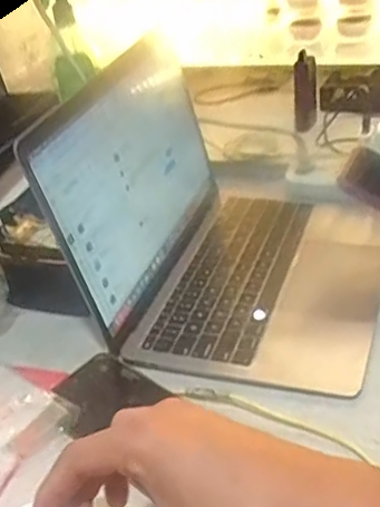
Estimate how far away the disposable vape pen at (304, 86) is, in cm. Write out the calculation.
Opposite edges: (305, 49), (304, 132)
Physical size across the line of sight ≈ 11.0 cm
Size in pixels = √((305 − 304)² + (132 − 49)²) = 83 px
Focal length ≈ 650 px
Depth = focal length × physical size ÷ size in pixels = 650 × 11.0 ÷ 83 = 86.1 cm
